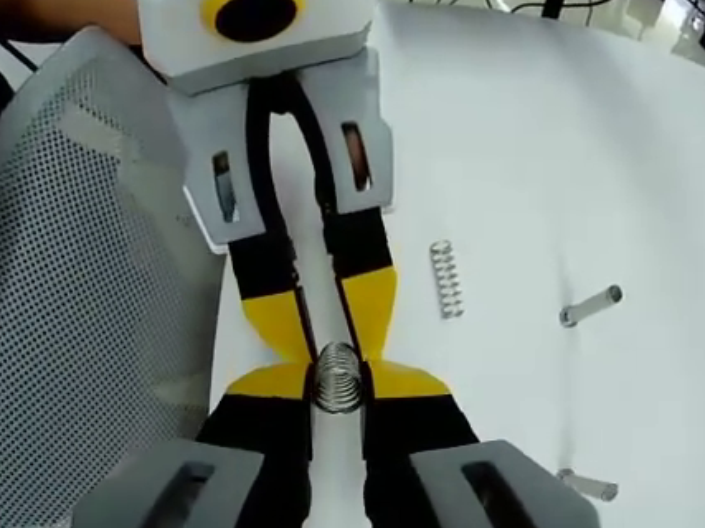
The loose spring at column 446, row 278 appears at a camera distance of 232 millimeters.
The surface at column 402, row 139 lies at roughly 280 millimeters from the camera.
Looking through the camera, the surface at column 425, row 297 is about 230 millimeters away.
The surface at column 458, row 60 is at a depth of 322 millimeters.
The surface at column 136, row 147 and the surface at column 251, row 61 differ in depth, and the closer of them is the surface at column 251, row 61.
